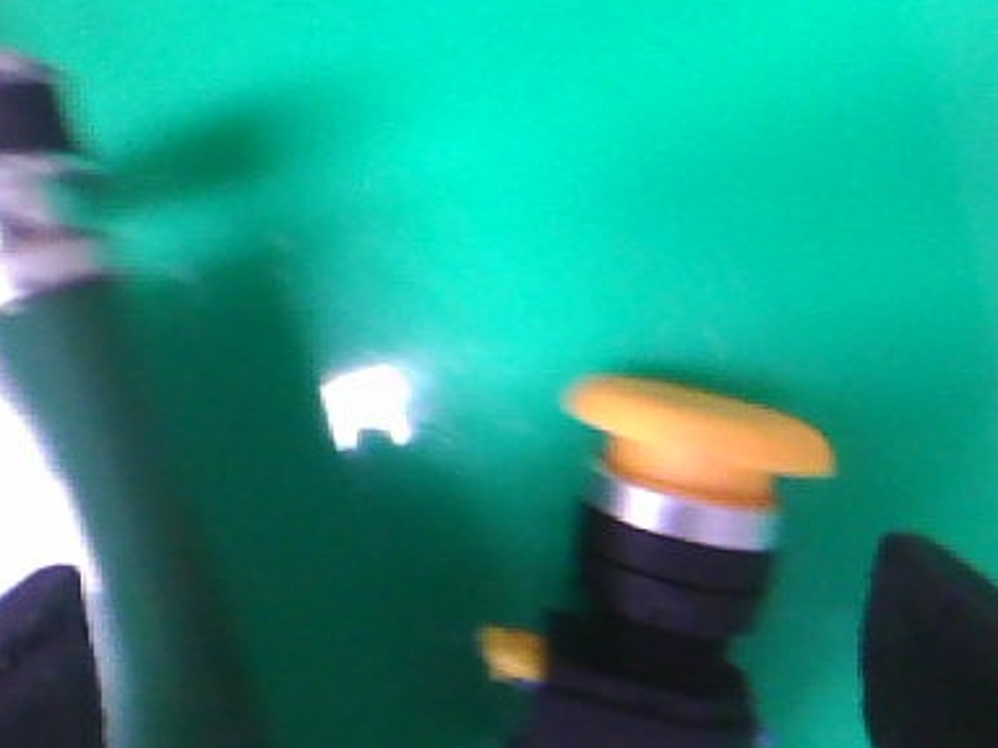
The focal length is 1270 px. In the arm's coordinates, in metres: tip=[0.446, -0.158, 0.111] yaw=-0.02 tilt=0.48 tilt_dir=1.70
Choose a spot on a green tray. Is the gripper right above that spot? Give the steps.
Green tray: pixel (832, 66)
Going straight down, the gripper lands at: (533, 559)
Error right in the picture ~ 0.051 m
Error up in the picture ~ 0.078 m
Picture right, in the arm's axes = (cos(yaw), sin(yaw)) = (cos(-0.02), sin(-0.02)) = (1.000, -0.020)
Picture up, in the arm's axes = (-sin(yaw), cos(yaw)) = (0.020, 1.000)
Move = error right * picture right + error up * picture up = 0.051 * (1.000, -0.020) + 0.078 * (0.020, 1.000) = (0.053, 0.077) m
New position = tip + move = (0.446, -0.158) + (0.053, 0.077) = (0.499, -0.081) m
Length of the move = sqrt(0.053**2 + 0.077**2) = 0.093 m
Lined up (within 0.02 m)? 0.093 >= 0.02, so no
